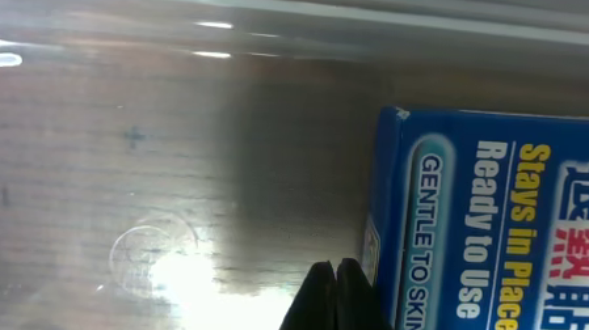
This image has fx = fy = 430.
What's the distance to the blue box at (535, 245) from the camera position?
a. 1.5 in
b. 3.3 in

b. 3.3 in

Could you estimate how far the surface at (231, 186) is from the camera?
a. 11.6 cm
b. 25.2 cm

a. 11.6 cm

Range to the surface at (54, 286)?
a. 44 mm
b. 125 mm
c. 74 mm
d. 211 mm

b. 125 mm

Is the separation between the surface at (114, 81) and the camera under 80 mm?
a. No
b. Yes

a. No

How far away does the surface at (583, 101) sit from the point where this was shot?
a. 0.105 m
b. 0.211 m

a. 0.105 m

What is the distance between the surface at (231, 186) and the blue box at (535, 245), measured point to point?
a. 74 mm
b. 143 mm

a. 74 mm

